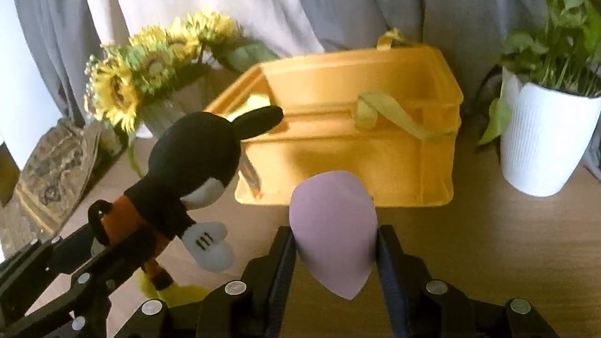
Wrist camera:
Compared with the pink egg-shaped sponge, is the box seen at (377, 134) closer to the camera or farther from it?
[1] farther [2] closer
1
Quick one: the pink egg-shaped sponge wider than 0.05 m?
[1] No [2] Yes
1
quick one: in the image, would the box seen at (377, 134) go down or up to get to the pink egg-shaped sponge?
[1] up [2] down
2
